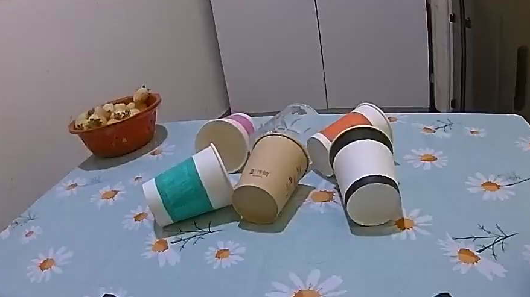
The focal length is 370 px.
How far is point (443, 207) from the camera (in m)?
0.361
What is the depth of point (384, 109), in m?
1.712
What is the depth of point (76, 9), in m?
0.860
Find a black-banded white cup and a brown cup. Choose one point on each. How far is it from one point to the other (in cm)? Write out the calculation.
Black-banded white cup: pixel (366, 177), depth ≈ 33.3 cm
Brown cup: pixel (269, 178), depth ≈ 36.7 cm
Gap in the image plane ≈ 8.9 cm
Depth gap = 36.7 − 33.3 = 3.4 cm
Straight-line distance = √(gap in the image plane² + depth gap²) = √(8.9² + 3.4²) = 9.5 cm
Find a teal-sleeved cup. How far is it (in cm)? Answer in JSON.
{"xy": [191, 186], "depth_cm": 37.9}
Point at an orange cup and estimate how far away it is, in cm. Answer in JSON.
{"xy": [331, 137], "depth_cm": 42.6}
